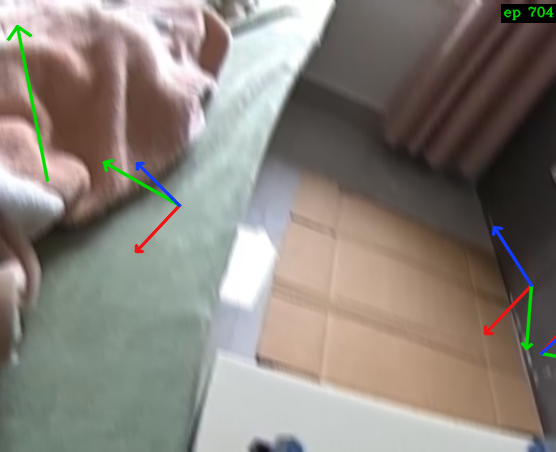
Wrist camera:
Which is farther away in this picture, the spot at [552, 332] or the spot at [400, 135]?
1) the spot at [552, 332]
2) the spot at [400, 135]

2) the spot at [400, 135]

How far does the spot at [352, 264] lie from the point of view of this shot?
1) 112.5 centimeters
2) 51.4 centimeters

1) 112.5 centimeters

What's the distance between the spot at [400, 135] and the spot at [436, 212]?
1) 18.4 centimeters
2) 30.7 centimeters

2) 30.7 centimeters

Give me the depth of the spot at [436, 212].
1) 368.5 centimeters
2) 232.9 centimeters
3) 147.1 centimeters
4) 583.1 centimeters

3) 147.1 centimeters

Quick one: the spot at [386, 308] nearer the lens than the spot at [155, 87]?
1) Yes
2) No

2) No

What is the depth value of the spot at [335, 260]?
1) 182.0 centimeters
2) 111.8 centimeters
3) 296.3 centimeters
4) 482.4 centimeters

2) 111.8 centimeters

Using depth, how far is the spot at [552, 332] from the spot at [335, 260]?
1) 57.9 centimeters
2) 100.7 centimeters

1) 57.9 centimeters

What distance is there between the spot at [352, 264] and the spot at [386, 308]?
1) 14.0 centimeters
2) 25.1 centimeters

1) 14.0 centimeters

